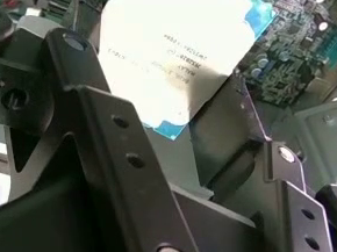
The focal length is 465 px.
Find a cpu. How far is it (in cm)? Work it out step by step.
Location: (181, 28)
Endpoints: (106, 2), (227, 76)
Apparent span = √((227 - 106)² + (76 - 2)²) = 142 px
True span ≈ 4.3 cm
Distance from the camera = focal length · true span / apparent span = 465 · 4.3 / 142 = 14.1 cm
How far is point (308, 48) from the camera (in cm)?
34.5
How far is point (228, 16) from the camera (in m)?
0.138
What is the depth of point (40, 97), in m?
0.101
